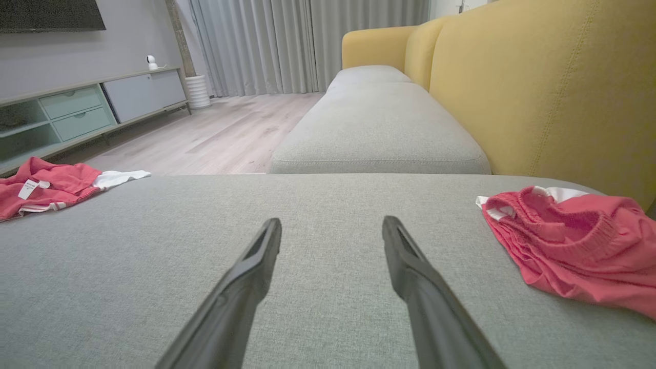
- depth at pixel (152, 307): 230 mm
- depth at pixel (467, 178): 417 mm
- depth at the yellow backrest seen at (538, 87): 476 mm
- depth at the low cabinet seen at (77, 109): 1694 mm
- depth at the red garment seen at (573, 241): 222 mm
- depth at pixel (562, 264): 220 mm
